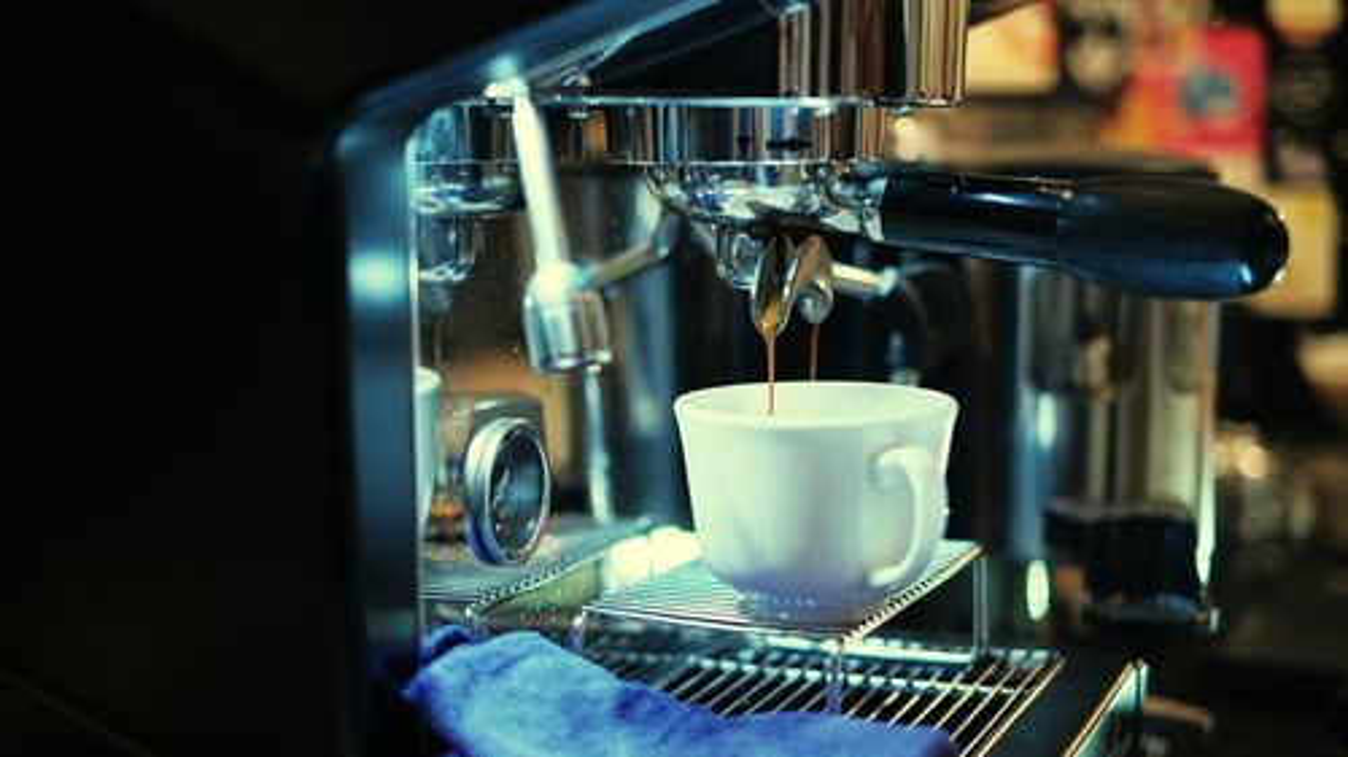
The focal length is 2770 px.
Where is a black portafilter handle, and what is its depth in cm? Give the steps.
Location: (1093, 230)
Edges: (872, 192), (1287, 246)
Span in pixels = √((1287 − 872)² + (246 − 192)²) = 418 px
True span ≈ 11.5 cm
Distance = focal length × true span ÷ span in pixels = 2770 × 11.5 ÷ 418 = 76.2 cm
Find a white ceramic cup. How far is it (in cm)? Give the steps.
Location: (818, 488)
Edges: (688, 480), (944, 497)
Span in pixels = √((944 − 688)² + (497 − 480)²) = 257 px
True span ≈ 7.8 cm
Distance = focal length × true span ÷ span in pixels = 2770 × 7.8 ÷ 257 = 84.1 cm
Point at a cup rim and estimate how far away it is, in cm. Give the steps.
Location: (818, 421)
Edges: (675, 408), (958, 405)
Span in pixels = √((958 − 675)² + (408 − 405)²) = 283 px
True span ≈ 8.8 cm
Distance = focal length × true span ÷ span in pixels = 2770 × 8.8 ÷ 283 = 86.1 cm
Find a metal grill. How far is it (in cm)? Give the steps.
Location: (750, 618)
Edges: (572, 623), (982, 607)
Span in pixels = √((982 − 572)² + (623 − 607)²) = 410 px
True span ≈ 13.1 cm
Distance = focal length × true span ÷ span in pixels = 2770 × 13.1 ÷ 410 = 88.5 cm
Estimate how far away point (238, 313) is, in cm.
75.3
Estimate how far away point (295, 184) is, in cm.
74.0
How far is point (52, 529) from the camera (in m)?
0.789
